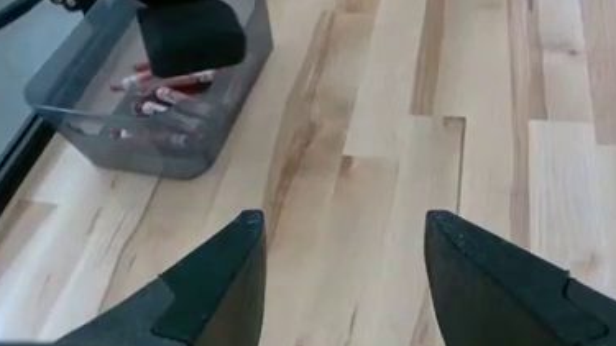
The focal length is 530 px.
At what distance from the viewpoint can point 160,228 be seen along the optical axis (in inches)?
15.64

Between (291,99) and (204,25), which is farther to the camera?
(291,99)

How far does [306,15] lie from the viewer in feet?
1.697

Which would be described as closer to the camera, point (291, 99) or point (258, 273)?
point (258, 273)

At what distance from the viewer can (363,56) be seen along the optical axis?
0.466 m

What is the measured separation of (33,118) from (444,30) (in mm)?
378

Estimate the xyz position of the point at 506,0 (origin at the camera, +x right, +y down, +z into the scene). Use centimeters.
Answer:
(17.9, -15.6, 47.2)

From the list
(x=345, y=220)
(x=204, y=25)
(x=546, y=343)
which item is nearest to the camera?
(x=546, y=343)

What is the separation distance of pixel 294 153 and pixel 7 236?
239mm

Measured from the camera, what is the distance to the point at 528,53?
1.411 feet

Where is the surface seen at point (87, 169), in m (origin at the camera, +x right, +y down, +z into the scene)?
(-0.187, -0.003, 0.449)

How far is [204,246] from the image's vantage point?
0.286ft

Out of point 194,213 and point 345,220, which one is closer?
point 345,220

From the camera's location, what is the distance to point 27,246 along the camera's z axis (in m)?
0.411

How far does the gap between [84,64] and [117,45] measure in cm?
5.7

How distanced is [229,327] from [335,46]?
43.0 cm

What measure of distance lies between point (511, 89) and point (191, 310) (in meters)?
0.394

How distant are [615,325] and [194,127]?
354mm

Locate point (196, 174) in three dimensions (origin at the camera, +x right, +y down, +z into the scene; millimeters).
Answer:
(-88, 1, 417)

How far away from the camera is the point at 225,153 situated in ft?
1.409

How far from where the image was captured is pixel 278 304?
13.51 inches

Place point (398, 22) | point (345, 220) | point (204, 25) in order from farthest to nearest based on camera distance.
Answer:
1. point (398, 22)
2. point (345, 220)
3. point (204, 25)

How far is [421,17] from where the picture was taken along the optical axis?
0.483 m
